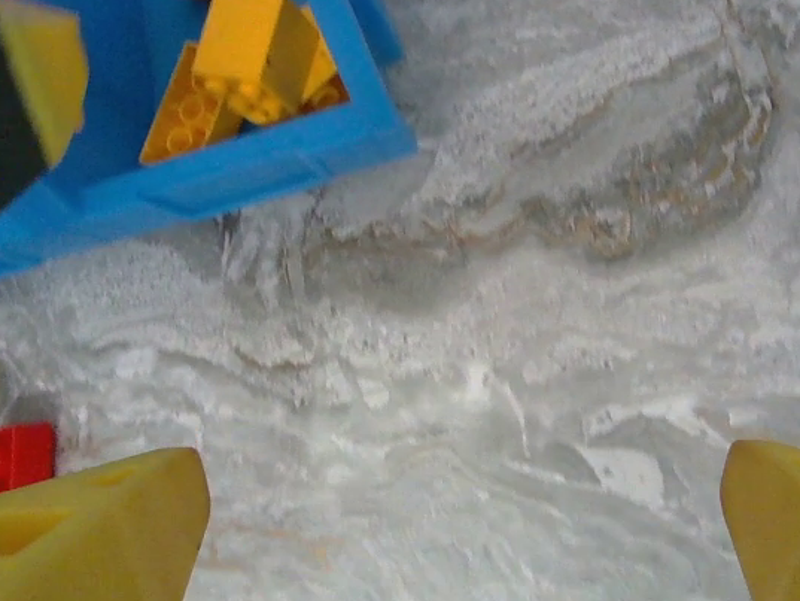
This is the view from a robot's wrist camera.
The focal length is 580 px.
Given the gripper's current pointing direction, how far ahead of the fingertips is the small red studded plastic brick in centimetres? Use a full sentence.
In the gripper's forward direction, the gap from the tips to the small red studded plastic brick measures 13.0 centimetres.
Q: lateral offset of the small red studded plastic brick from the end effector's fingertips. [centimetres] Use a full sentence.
To be in line with the small red studded plastic brick, the fingertips should slide 20.3 centimetres to the left.
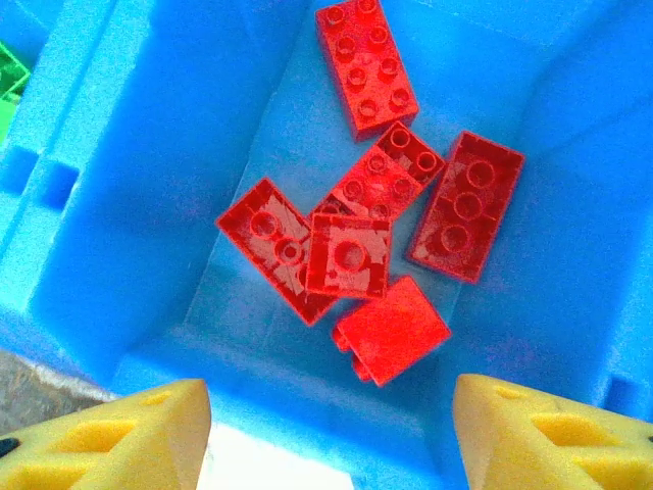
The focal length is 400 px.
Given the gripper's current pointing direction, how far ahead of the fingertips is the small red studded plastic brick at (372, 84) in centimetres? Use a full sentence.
In the gripper's forward direction, the gap from the tips to the small red studded plastic brick at (372, 84) measures 14.0 centimetres.
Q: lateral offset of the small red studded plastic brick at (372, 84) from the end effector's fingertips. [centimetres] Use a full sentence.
To be in line with the small red studded plastic brick at (372, 84), the fingertips should slide 2.2 centimetres to the right.
